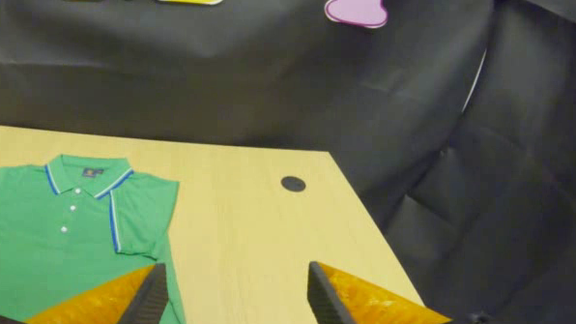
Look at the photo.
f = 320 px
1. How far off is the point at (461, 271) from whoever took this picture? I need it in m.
From where the picture was taken, the point at (461, 271) is about 0.808 meters away.
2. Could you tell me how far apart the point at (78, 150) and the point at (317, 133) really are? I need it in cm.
Measured in 3D, the distance from the point at (78, 150) to the point at (317, 133) is 57.4 centimeters.
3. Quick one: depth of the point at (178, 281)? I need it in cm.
The z-distance from the camera to the point at (178, 281) is 38.1 centimeters.
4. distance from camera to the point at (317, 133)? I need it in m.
Along the camera's viewing axis, the point at (317, 133) is 0.785 meters out.
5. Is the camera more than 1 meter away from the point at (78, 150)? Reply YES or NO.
NO
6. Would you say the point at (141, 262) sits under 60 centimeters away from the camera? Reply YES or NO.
YES
